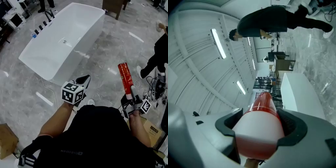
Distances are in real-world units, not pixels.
The distance of point column 300, row 60 from point column 215, row 83 is about 2.98 meters.
The distance of point column 286, row 58 from point column 239, row 75 is about 3.00 meters.
The distance of point column 271, row 81 from point column 284, row 54 is about 2.61 meters.
The estimated depth of point column 284, row 54 from the camera is 2.19 meters.
The depth of point column 300, row 60 is 1.00 meters.
In the depth comparison of point column 215, row 83 and point column 271, row 81, the closer one is point column 215, row 83.
Point column 286, row 58 is at a depth of 2.08 meters.
